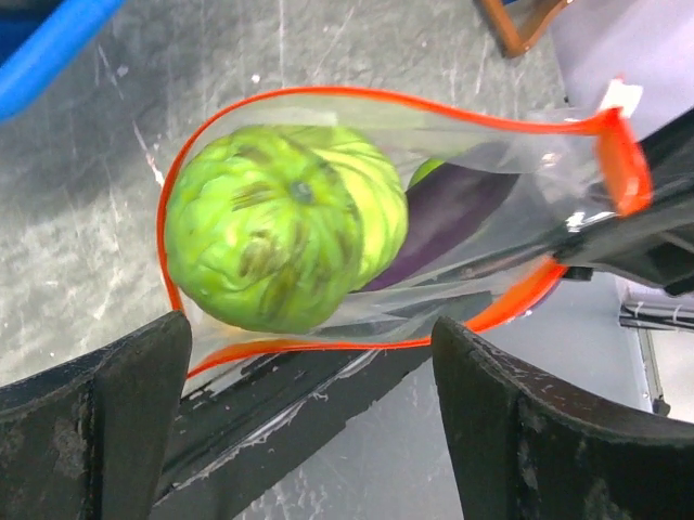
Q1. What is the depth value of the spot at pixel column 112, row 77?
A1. I'd estimate 34.6 centimetres.

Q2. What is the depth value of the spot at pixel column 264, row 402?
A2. I'd estimate 42.1 centimetres.

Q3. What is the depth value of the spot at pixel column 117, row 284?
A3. I'd estimate 35.0 centimetres.

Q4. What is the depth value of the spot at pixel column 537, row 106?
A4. I'd estimate 66.3 centimetres.

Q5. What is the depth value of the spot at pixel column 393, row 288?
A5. I'd estimate 20.7 centimetres.

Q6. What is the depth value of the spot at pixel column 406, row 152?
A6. I'd estimate 19.2 centimetres.

